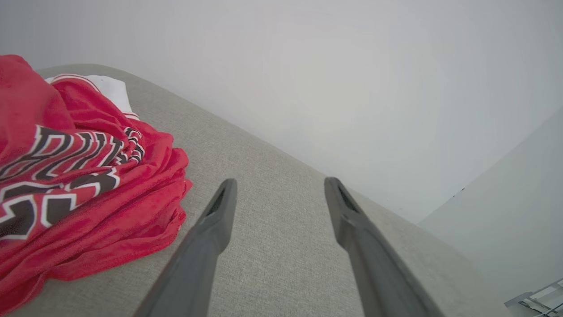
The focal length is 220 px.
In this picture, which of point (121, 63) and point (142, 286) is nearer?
point (142, 286)

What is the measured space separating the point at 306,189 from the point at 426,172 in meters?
0.548

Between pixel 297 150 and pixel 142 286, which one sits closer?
pixel 142 286

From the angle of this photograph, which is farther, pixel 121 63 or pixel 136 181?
pixel 121 63

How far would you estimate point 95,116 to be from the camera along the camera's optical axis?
0.740 ft

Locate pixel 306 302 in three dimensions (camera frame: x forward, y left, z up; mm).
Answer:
(221, -26, -144)

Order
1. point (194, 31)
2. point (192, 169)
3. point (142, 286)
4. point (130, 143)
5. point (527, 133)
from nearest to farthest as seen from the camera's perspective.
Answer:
1. point (142, 286)
2. point (130, 143)
3. point (192, 169)
4. point (194, 31)
5. point (527, 133)

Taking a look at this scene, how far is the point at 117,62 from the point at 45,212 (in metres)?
0.525

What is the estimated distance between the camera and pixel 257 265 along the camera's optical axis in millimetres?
224

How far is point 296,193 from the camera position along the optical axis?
0.341m

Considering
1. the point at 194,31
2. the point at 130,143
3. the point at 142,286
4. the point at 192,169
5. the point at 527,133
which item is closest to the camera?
the point at 142,286

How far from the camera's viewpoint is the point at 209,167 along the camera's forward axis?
298 mm

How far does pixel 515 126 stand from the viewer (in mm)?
620

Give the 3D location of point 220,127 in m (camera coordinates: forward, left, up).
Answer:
(0.394, 0.109, 0.056)

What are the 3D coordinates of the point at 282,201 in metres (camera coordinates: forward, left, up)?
(0.311, -0.002, -0.060)

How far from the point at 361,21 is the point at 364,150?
33.9 cm

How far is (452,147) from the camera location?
2.141ft

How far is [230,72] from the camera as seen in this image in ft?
1.732

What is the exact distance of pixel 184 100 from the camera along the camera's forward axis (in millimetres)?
415

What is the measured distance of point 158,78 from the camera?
0.531 meters

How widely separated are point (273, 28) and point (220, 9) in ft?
0.386

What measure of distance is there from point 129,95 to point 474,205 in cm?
109.7

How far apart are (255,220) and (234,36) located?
42.1cm
